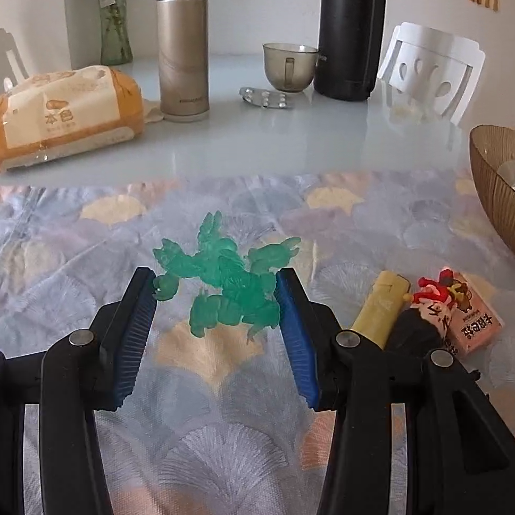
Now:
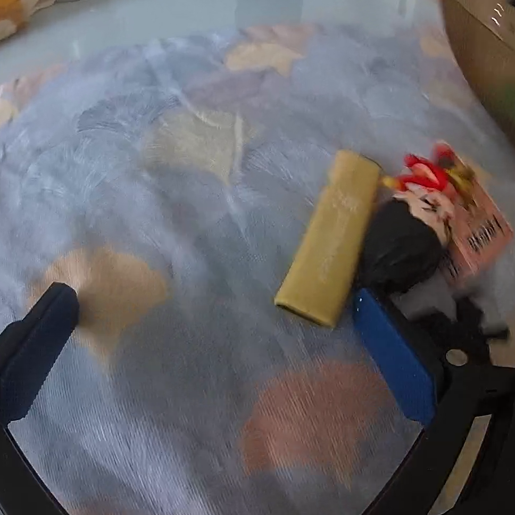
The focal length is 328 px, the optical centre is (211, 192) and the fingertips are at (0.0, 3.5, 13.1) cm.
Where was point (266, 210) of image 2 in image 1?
[330, 306]
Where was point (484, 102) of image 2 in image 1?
[499, 232]
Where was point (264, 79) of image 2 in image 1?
[334, 217]
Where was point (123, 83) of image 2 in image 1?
[232, 207]
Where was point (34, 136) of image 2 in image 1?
[164, 233]
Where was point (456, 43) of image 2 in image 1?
[477, 187]
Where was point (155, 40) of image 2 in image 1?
[255, 176]
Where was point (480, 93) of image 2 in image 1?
[496, 225]
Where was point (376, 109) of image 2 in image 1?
[412, 242]
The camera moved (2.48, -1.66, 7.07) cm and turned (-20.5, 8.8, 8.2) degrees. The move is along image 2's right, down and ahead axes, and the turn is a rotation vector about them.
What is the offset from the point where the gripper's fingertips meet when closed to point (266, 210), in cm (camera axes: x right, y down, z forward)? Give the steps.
In image 1: (330, 306)
Lens distortion: too large to triangulate
Depth ≈ 13.7 cm
Right of the camera = (x − centre x) × depth ÷ focal length = (266 − 211) × 13.7 ÷ 328 = 2.3 cm
Down from the camera = (y − centre y) × depth ÷ focal length = (210 − 192) × 13.7 ÷ 328 = 0.8 cm
From the fingertips = (right, down, depth) − fingertips = (2.3, 0.8, 13.7) − (0.0, 3.5, 13.1) = (2.3, -2.7, 0.6) cm
Between the fingers? no
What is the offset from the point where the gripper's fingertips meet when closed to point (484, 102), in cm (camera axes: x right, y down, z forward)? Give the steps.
In image 1: (499, 232)
Lens distortion: too large to triangulate
Depth ≈ 16.1 cm
Right of the camera ≈ 18.8 cm
Down from the camera ≈ -6.2 cm
From the fingertips = (right, down, depth) − fingertips = (18.8, -6.2, 16.1) − (0.0, 3.5, 13.1) = (18.8, -9.7, 3.0) cm
Between the fingers? no
